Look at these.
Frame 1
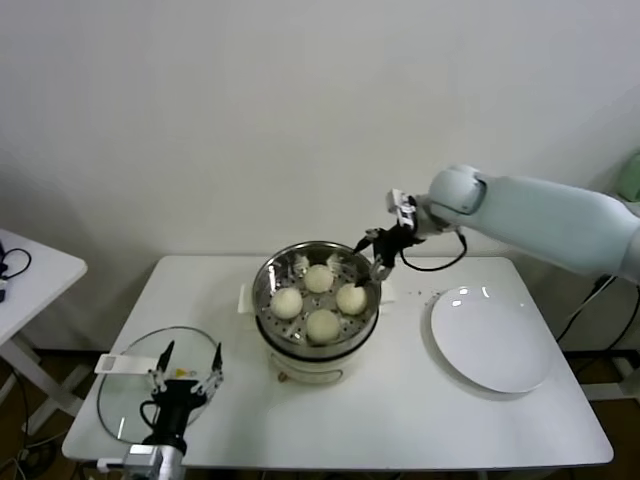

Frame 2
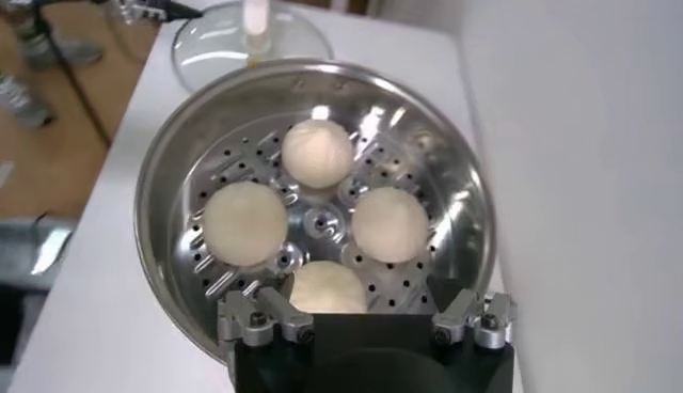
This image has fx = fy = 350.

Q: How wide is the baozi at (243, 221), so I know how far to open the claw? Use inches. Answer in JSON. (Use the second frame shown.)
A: {"estimate_in": 2.9}
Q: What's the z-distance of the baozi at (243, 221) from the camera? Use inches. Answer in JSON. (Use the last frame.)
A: {"estimate_in": 11.6}
